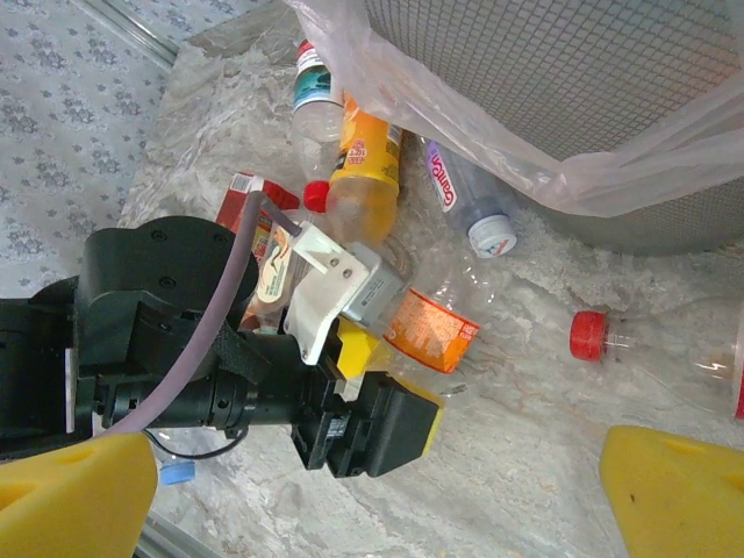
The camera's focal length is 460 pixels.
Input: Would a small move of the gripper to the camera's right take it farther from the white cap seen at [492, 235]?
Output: No.
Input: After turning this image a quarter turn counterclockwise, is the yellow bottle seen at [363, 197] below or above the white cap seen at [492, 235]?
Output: Below.
